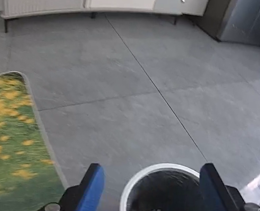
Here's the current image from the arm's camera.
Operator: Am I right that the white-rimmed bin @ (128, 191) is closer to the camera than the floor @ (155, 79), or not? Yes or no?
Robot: yes
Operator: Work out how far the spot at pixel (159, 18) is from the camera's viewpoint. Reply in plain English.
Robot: Approximately 195.2 cm.
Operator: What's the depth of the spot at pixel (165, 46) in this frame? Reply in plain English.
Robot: That's 154.6 cm.
